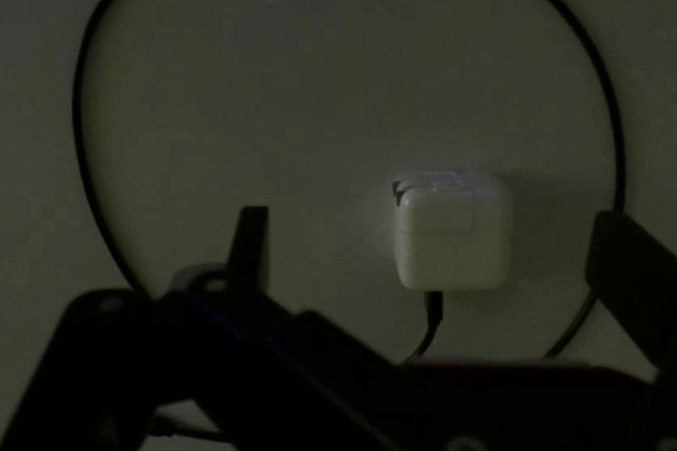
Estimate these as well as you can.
For the white plug block at (x=454, y=205), is its width over 0.02 metres? Write 1 for yes and 0 for no.
Answer: 1
What distance separates the white plug block at (x=454, y=205) from the camera? In m, please.
Answer: ~0.233 metres
